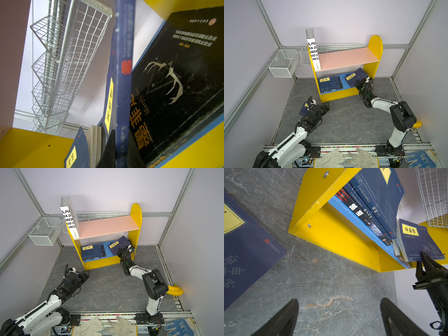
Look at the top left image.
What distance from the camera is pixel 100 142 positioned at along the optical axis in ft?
0.812

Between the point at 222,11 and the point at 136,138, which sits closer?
the point at 222,11

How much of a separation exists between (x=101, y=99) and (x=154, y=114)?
436 mm

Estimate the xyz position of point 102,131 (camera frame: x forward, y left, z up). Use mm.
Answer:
(267, 24, -122)

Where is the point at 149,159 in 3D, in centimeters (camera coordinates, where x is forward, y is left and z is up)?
(11.0, -4.4, -8.2)

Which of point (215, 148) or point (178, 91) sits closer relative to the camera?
point (178, 91)

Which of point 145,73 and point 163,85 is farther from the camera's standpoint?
point 145,73

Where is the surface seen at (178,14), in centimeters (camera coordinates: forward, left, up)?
(14.7, -11.4, 11.1)

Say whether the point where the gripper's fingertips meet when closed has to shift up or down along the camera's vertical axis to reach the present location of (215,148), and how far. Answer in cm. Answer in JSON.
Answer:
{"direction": "down", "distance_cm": 6.1}

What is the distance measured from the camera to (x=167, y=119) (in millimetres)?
104

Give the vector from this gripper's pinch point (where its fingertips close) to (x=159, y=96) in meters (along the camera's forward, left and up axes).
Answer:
(0.028, -0.058, 0.031)

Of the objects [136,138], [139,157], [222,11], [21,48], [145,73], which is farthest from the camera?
[21,48]

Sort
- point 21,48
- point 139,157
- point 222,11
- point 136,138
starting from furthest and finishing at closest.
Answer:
point 21,48
point 136,138
point 222,11
point 139,157

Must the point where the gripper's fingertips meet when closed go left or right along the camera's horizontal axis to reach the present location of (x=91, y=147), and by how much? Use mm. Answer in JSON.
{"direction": "left", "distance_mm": 55}

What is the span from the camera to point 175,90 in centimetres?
10.6

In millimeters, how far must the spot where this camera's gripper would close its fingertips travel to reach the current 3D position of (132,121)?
69

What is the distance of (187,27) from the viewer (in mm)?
121

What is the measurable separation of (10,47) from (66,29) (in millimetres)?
139

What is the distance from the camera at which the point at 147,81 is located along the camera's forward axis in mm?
157

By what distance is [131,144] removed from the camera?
2.84 inches

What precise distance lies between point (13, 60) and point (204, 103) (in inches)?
12.78

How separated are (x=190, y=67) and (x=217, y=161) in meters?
0.177

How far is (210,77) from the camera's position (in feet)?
0.260

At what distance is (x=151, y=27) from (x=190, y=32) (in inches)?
8.01

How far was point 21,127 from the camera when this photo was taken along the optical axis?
64.9 centimetres

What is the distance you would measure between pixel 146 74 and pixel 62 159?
388mm

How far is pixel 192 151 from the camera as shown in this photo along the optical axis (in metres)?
0.184
